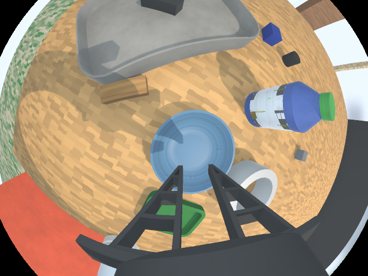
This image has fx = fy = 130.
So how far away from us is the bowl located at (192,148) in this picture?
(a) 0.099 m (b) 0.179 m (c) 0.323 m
b
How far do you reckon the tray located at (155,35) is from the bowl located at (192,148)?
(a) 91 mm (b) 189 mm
b
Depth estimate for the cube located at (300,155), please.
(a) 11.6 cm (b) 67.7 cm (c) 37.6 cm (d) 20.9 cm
d
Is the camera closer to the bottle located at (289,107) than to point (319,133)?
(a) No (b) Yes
b
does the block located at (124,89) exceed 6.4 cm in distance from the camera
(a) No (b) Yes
b
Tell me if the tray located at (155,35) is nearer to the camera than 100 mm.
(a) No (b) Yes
a
